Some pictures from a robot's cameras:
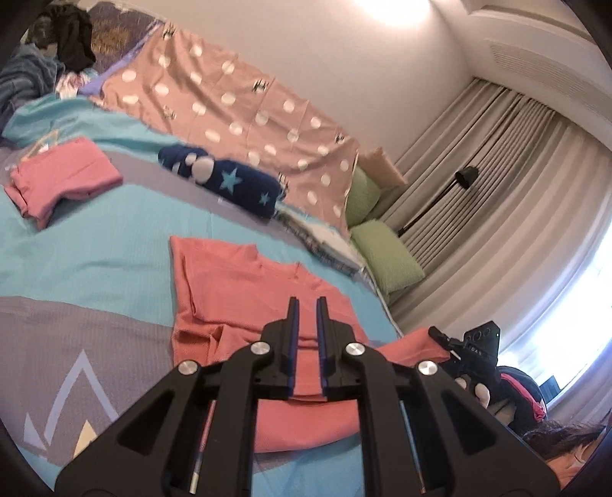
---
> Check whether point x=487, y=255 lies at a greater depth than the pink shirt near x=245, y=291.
Yes
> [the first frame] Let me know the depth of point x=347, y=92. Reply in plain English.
I'd say 50 inches.
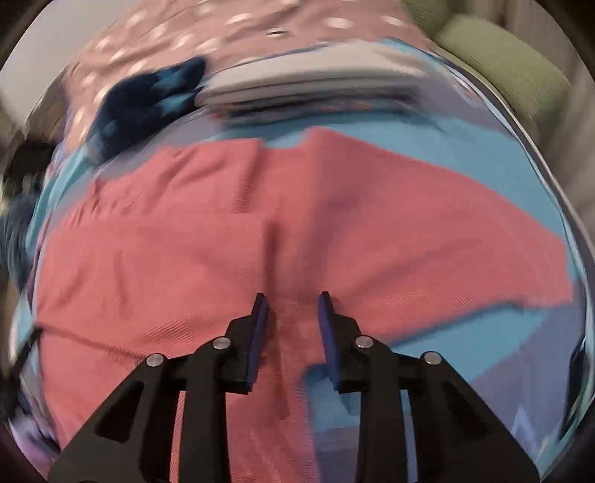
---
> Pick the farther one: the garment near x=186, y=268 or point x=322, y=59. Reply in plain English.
I think point x=322, y=59.
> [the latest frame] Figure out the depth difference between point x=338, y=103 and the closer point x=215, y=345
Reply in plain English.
It's 4 inches farther away.
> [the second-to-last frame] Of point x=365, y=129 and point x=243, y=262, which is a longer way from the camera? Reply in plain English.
Point x=365, y=129, I'd say.
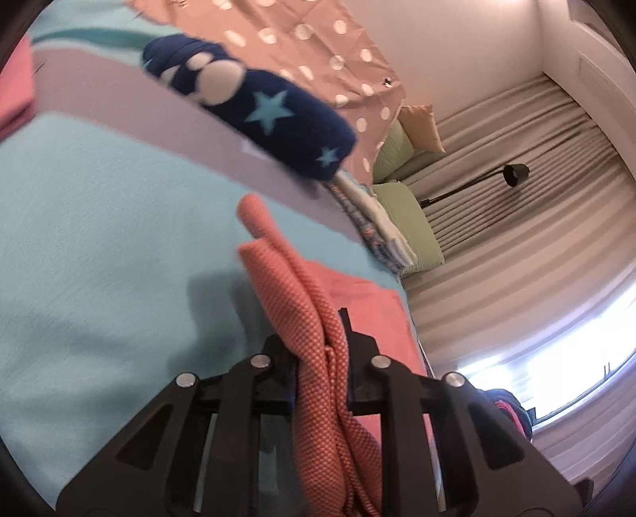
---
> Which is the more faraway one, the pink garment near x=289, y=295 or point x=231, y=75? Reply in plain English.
Probably point x=231, y=75.
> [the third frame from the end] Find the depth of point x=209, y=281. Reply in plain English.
Maybe 12 inches.
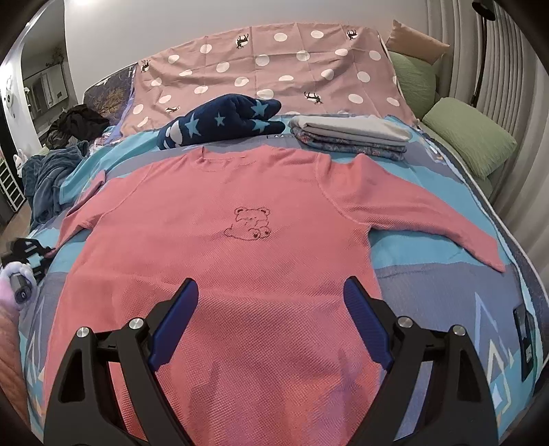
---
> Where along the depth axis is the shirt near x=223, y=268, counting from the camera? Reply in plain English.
The camera is 8 inches from the shirt near x=223, y=268.
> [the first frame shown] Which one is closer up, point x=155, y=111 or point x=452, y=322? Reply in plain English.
Closer: point x=155, y=111
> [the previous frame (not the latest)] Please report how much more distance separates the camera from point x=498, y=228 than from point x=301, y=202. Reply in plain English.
Just about 33 inches.
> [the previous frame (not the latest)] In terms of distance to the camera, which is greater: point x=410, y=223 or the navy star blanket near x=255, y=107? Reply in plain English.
That's point x=410, y=223.
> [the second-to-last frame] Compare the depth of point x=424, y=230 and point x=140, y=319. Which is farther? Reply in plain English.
point x=424, y=230
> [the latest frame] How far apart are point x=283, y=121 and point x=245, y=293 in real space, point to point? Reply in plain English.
roughly 21 inches
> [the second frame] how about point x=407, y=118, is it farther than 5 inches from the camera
Yes
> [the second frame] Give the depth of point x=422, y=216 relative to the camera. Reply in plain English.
About 5 inches from the camera.
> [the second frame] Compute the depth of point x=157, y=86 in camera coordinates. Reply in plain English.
I'd estimate 9 inches.
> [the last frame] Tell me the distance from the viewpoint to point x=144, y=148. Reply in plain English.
About 23 inches from the camera.
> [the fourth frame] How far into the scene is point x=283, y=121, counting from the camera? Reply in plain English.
Looks like 22 inches.
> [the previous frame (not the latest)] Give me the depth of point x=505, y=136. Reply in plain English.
It's 45 inches away.
